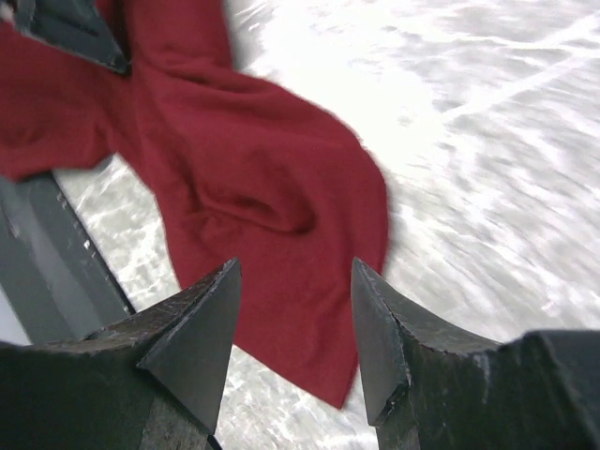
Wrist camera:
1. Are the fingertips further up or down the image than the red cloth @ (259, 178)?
In the image, the fingertips appear further down.
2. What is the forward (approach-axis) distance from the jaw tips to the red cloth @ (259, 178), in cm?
Around 13.8 cm to go.
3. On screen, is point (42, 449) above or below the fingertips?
In the shot, point (42, 449) is below the fingertips.
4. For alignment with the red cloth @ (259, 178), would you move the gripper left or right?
The red cloth @ (259, 178)? left.
